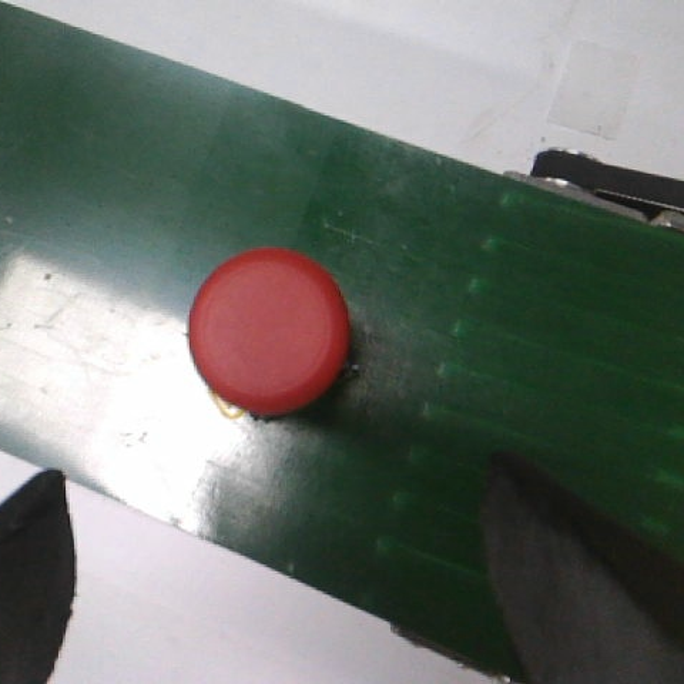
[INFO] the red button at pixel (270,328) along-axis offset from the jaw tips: 0.054 m
